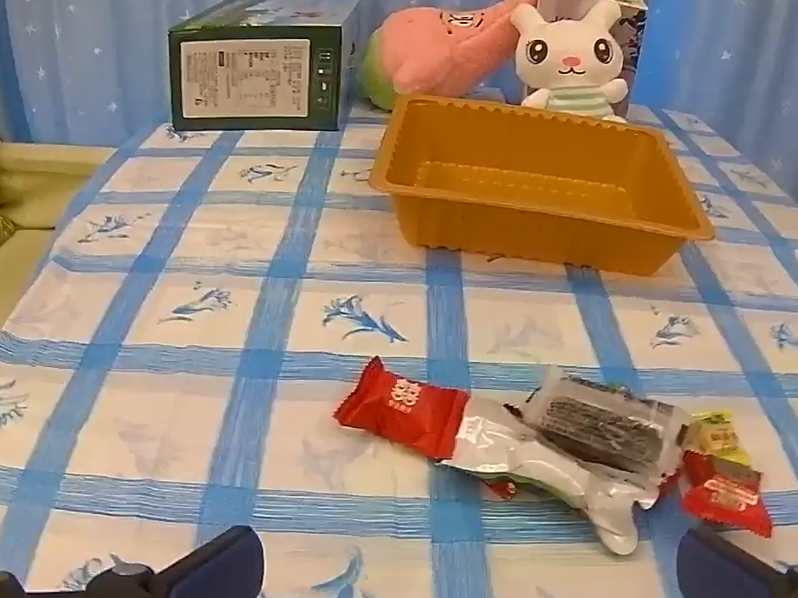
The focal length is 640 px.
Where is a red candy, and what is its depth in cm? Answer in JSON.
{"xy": [729, 498], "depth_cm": 31.6}
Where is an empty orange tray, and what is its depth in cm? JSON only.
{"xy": [538, 235], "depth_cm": 50.0}
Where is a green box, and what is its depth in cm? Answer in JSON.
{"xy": [262, 67], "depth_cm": 63.3}
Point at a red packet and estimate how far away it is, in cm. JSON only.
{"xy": [402, 408], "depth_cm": 35.1}
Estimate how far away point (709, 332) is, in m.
0.484
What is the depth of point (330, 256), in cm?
50.0
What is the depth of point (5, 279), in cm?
96.5
